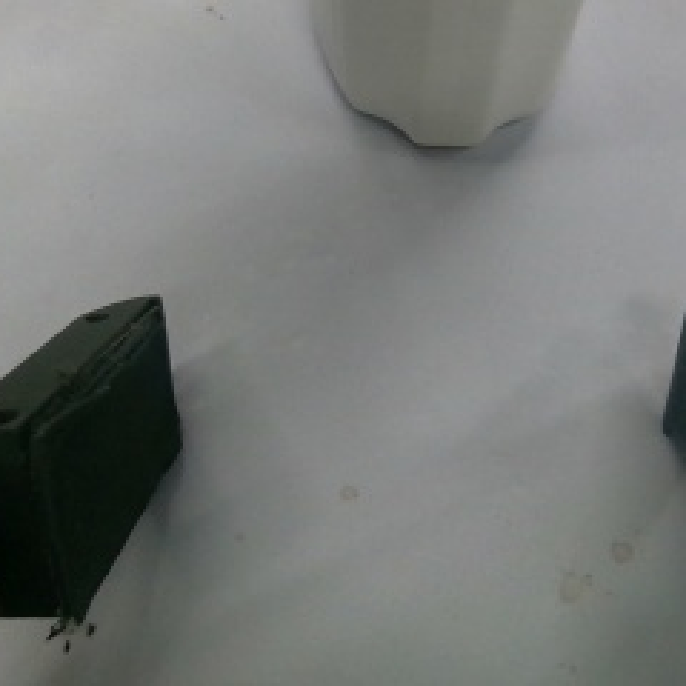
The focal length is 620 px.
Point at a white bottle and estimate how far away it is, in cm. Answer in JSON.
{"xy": [444, 64], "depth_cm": 11.0}
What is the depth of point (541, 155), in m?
0.126
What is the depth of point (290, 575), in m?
0.093
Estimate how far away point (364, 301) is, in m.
0.112
